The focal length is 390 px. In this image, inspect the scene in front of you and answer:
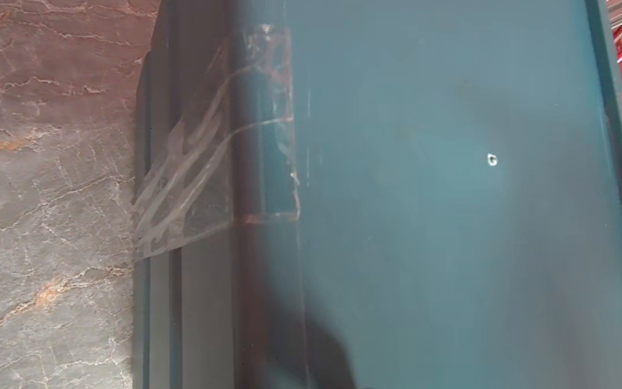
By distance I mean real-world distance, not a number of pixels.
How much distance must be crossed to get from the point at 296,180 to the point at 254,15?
1.62 inches

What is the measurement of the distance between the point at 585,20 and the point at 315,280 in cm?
18.1

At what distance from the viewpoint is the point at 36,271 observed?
0.800ft

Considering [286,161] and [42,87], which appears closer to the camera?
[286,161]

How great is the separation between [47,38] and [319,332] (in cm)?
29.7

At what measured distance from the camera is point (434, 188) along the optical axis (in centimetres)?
12.8

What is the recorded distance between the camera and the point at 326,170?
0.351 feet

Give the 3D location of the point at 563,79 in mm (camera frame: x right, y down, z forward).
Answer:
(103, -45, 177)

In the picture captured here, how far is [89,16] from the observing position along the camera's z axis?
0.938 ft

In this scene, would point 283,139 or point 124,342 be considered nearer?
point 283,139

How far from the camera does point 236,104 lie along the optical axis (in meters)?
0.096

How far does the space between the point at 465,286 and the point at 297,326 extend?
2.49 inches

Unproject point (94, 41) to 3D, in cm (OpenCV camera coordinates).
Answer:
(-17.0, -11.2, 28.6)

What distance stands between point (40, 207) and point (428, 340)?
260 mm

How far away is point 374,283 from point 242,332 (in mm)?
40

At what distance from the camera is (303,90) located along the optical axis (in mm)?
107

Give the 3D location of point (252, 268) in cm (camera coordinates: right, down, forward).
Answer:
(-1.4, 1.6, 8.9)

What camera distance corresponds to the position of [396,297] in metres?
0.113

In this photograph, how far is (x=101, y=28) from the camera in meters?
0.290

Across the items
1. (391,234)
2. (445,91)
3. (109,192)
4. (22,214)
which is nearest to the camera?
(391,234)

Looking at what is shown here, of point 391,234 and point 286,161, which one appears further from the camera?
point 391,234

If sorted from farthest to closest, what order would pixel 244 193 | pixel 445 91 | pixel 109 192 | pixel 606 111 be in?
pixel 109 192 > pixel 606 111 > pixel 445 91 > pixel 244 193

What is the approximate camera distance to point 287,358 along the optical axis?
8.7cm
